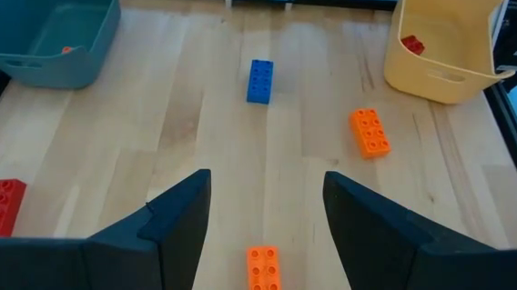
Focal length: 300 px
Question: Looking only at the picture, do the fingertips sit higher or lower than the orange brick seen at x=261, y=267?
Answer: Higher.

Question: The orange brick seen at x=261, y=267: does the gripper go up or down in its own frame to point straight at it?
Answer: Down.

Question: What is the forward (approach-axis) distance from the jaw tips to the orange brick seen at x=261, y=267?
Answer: ~14 centimetres.

